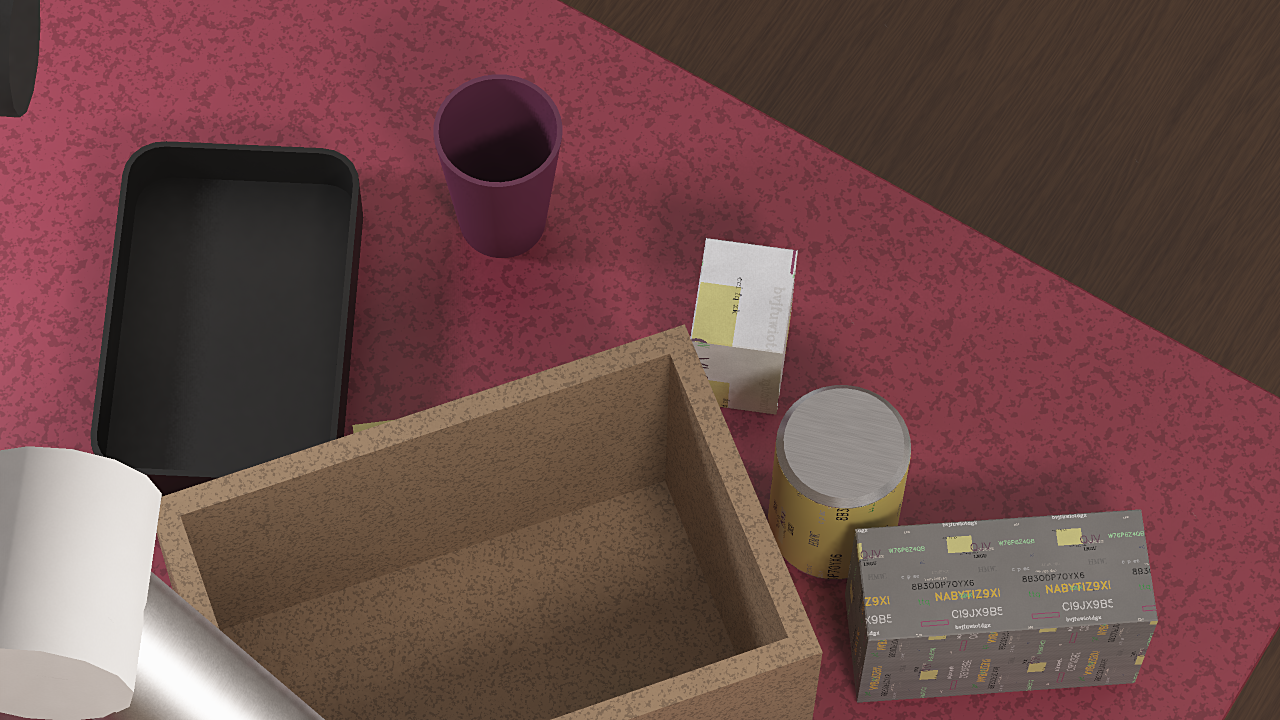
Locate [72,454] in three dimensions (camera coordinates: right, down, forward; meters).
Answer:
(-0.193, 0.032, 1.227)

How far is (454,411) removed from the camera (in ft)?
6.246

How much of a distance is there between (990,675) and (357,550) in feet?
1.174

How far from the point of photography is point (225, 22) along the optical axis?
86.79 inches

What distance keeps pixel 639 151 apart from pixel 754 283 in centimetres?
16.8

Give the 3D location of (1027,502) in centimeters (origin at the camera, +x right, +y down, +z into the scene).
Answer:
(22.3, 8.2, 207.0)

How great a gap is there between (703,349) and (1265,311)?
1081 millimetres

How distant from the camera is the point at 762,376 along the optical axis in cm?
204.9

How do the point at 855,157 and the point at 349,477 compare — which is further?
the point at 855,157

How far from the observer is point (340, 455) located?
189.2 centimetres

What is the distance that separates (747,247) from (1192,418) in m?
0.282

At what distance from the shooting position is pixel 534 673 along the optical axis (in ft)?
6.620

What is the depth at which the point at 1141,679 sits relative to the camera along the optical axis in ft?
6.637

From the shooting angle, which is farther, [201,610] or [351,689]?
[351,689]

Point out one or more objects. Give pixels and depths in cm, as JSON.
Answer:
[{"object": "box", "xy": [999, 605], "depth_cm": 193.8}, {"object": "can", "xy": [836, 476], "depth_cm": 195.5}]

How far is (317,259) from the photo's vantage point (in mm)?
2130

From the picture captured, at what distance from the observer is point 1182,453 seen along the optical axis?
2.084m

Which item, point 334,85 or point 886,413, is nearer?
point 886,413
